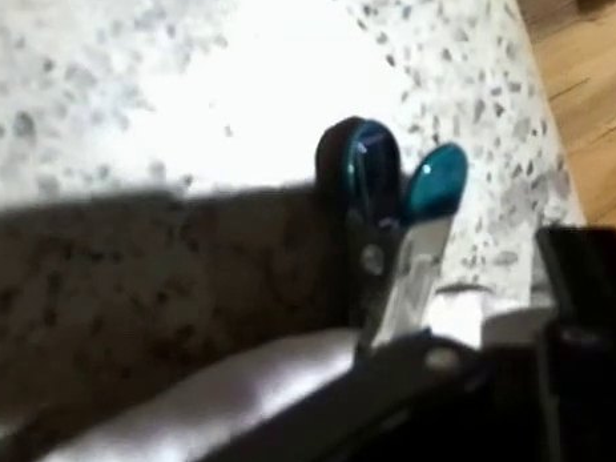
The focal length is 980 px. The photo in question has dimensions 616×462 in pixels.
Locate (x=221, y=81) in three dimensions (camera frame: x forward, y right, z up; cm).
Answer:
(17.7, -1.5, 2.7)

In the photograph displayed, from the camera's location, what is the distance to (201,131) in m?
0.177

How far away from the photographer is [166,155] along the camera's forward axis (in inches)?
6.91

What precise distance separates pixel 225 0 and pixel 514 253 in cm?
8.4

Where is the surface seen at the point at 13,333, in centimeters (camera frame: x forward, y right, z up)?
(17.2, -4.9, -1.7)

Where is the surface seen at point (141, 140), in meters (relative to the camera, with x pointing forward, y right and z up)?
(0.173, -0.029, 0.016)

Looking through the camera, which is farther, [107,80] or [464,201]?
[464,201]

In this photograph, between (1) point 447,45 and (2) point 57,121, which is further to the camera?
(1) point 447,45

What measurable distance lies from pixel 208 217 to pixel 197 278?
0.038 feet

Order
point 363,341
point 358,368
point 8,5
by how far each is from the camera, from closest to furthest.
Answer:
point 358,368, point 8,5, point 363,341

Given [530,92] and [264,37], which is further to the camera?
[530,92]

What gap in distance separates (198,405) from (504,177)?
79 millimetres

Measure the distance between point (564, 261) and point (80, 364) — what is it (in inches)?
3.40

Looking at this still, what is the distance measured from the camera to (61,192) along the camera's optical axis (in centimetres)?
17.0

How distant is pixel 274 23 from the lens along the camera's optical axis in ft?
0.584

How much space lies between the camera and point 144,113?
0.172 metres

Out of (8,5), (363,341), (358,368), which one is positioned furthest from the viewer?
(363,341)

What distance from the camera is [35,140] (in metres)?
0.166

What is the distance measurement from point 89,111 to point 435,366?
0.268ft

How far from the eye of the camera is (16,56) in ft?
0.533

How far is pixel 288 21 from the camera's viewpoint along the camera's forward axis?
7.06 inches

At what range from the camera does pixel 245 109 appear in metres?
0.179
